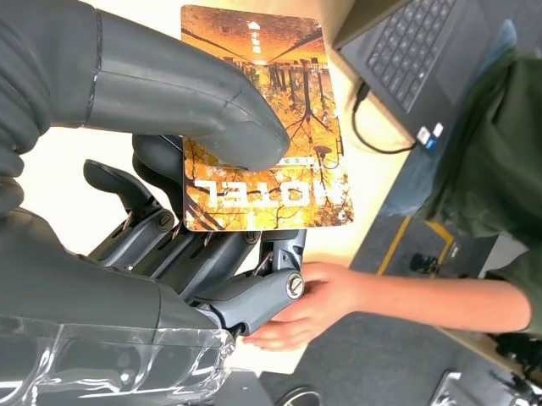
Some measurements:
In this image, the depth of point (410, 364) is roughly 2300 mm.
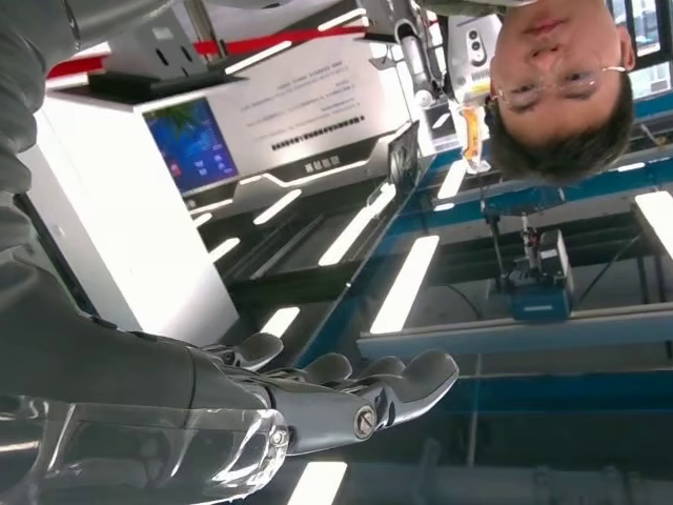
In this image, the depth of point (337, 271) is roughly 3561 mm.
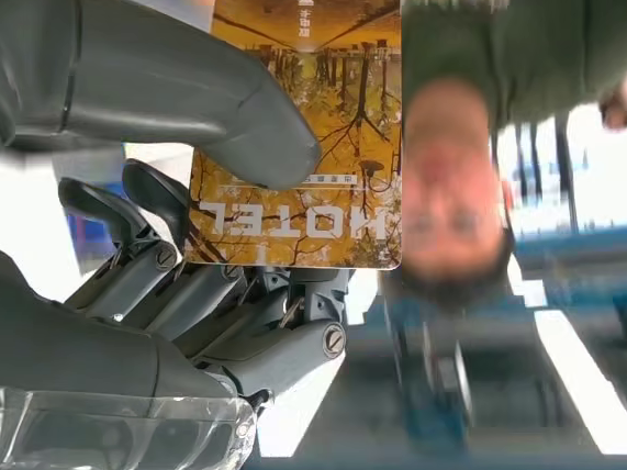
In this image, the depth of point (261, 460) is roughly 2283 mm.
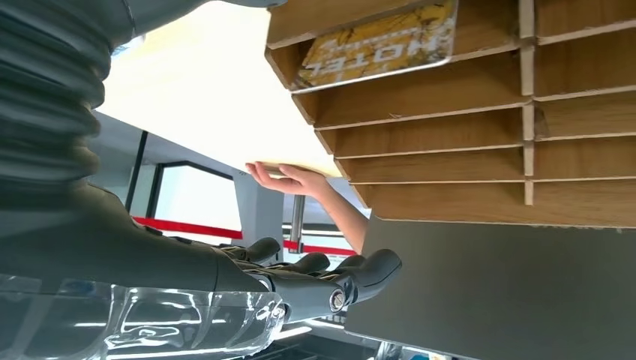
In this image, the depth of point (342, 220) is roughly 662 mm.
